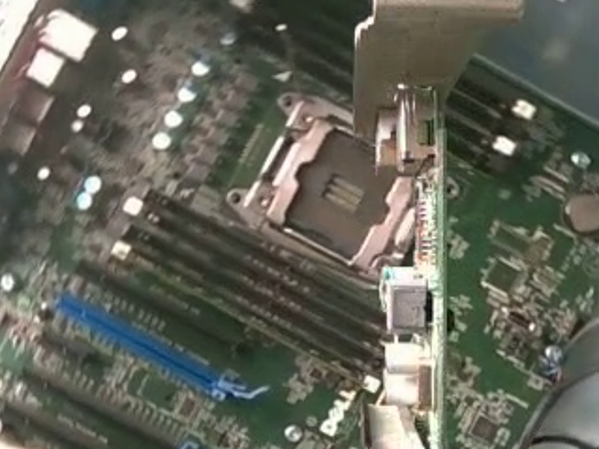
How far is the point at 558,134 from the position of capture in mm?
378

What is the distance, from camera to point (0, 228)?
0.384m

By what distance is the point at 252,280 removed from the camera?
14.91 inches

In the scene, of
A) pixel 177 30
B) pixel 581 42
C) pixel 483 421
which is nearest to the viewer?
pixel 581 42

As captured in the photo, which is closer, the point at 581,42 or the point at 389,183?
the point at 581,42

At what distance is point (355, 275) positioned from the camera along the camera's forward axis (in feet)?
1.230

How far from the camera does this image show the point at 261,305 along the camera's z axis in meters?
0.377

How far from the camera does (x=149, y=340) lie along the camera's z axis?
14.73 inches

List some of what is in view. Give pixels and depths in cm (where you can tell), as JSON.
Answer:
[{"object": "processor socket", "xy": [331, 183], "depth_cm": 38.1}, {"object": "gpu", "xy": [404, 410]}, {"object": "motherboard", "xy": [220, 299], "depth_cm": 37.8}]

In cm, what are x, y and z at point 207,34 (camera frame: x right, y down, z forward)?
(-4.6, -9.5, 39.4)

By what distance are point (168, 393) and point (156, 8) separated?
0.197 m

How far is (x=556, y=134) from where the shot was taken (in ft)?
1.241

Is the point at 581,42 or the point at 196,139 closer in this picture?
the point at 581,42

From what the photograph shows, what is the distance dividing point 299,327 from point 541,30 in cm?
18.0

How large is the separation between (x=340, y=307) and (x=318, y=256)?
28mm

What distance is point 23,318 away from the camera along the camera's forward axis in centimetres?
38.9

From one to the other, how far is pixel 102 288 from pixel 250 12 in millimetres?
158

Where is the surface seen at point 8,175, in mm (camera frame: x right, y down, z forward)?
(-145, -23, 389)
